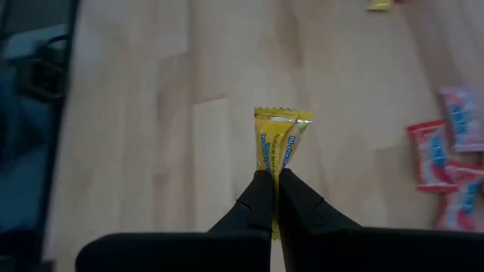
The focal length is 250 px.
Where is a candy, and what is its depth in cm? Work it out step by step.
Pixel: (426, 132)
Opposite edges: (424, 123), (437, 192)
Apparent span = √((437 − 424)² + (192 − 123)²) = 70 px
Real span ≈ 6.0 cm
Depth = focal length × real span / apparent span = 250 × 6.0 / 70 = 21.4 cm
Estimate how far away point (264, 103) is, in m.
0.271
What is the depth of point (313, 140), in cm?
24.7
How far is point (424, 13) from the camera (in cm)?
25.2
